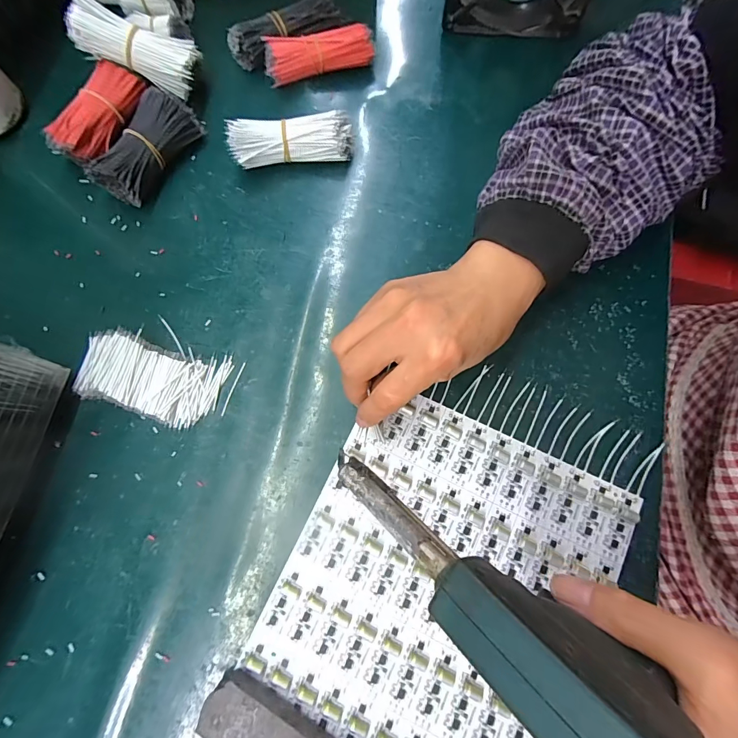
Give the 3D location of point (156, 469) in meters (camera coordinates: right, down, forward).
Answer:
(-0.148, 0.070, 0.277)

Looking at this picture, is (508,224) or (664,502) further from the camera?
(664,502)

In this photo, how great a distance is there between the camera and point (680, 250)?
555 millimetres

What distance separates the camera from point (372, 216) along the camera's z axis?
325 mm

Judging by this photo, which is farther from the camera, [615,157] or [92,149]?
[92,149]

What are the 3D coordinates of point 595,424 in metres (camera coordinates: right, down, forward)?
(0.159, 0.039, 0.278)

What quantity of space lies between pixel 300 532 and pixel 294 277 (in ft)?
0.62

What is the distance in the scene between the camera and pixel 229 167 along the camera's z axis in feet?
1.11

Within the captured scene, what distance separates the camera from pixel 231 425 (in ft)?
0.93

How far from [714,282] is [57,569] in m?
0.80

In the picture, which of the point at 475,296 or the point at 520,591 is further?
the point at 475,296

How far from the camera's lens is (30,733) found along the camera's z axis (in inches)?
9.27

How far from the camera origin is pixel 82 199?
1.082 ft

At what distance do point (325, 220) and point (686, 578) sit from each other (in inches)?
16.09

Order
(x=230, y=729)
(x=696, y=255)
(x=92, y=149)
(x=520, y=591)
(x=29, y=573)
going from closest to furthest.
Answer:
(x=520, y=591) < (x=230, y=729) < (x=29, y=573) < (x=92, y=149) < (x=696, y=255)

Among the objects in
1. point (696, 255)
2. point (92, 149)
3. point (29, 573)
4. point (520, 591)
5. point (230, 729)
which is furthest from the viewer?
point (696, 255)

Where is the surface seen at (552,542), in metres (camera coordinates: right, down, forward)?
(0.121, 0.114, 0.262)

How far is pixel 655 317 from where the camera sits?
0.30m

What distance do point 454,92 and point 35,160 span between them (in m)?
0.37

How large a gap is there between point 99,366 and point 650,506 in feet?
1.30

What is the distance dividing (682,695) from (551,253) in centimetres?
21.7

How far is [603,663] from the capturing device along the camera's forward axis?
0.469ft

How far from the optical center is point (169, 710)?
0.24m
